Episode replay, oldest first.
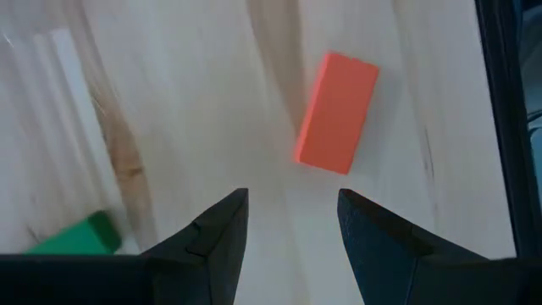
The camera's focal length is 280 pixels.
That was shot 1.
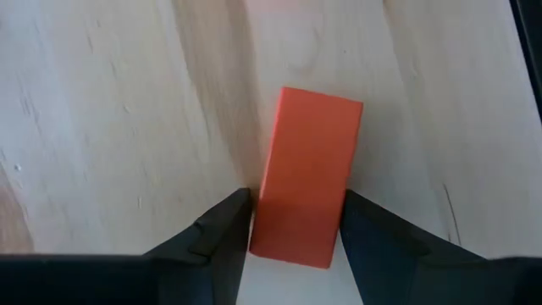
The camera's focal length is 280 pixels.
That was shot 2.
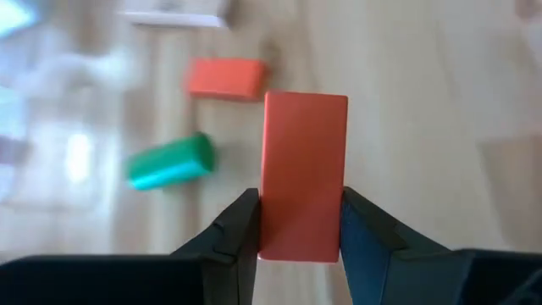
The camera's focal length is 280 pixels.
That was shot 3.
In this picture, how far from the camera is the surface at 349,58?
19.9 cm.
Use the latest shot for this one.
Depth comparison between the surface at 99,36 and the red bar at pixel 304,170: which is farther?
The surface at 99,36.
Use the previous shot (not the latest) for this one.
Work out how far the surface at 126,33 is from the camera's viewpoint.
10.5 cm.
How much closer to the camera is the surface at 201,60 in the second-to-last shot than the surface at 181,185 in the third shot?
11.3 cm.
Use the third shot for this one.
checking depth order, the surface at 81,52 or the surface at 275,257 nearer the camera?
The surface at 275,257.
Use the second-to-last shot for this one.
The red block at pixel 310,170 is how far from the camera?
9.2 cm.
